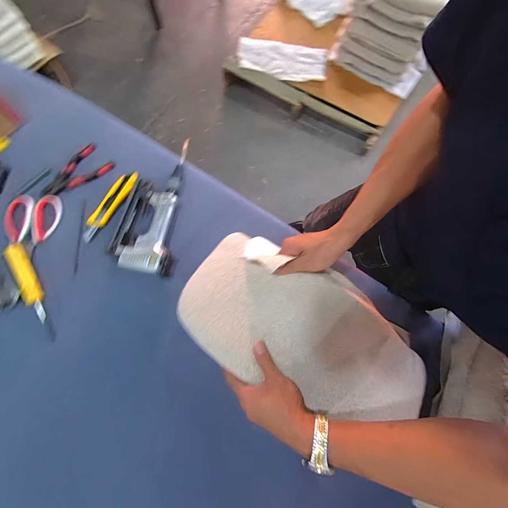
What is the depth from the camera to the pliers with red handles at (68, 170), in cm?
54.8
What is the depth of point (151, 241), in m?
0.495
